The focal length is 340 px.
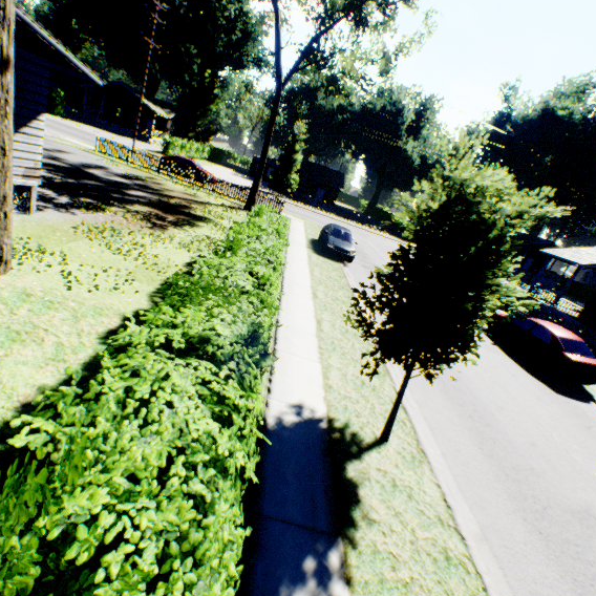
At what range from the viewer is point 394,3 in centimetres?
2147

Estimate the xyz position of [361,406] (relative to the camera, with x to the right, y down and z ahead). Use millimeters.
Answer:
(1308, 2242, 7061)

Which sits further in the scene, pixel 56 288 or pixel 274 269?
pixel 56 288

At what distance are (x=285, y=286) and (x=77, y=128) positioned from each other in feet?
126

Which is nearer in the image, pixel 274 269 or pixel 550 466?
pixel 274 269

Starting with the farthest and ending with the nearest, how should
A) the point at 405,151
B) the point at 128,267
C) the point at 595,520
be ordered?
the point at 405,151 > the point at 128,267 > the point at 595,520

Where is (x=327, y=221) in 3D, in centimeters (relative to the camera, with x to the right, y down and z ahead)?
(314, -810, 3542)

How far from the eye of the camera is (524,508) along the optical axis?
6178 mm

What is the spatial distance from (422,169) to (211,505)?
62992 mm

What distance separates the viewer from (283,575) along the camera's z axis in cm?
373

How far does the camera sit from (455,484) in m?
6.14

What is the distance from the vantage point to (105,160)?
24099mm

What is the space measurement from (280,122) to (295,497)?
82.6m

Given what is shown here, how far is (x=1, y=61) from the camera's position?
5594mm

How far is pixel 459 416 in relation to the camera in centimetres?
832

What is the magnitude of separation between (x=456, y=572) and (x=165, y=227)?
14.0 meters

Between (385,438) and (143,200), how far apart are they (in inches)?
636

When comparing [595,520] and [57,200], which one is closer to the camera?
[595,520]

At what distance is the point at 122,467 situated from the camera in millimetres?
2083

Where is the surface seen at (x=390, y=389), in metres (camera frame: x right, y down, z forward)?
(2.20, 2.17, 8.10)

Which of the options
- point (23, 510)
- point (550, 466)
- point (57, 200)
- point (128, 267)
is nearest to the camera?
point (23, 510)

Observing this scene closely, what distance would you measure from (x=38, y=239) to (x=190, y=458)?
9.76 metres

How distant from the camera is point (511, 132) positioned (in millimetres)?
72989
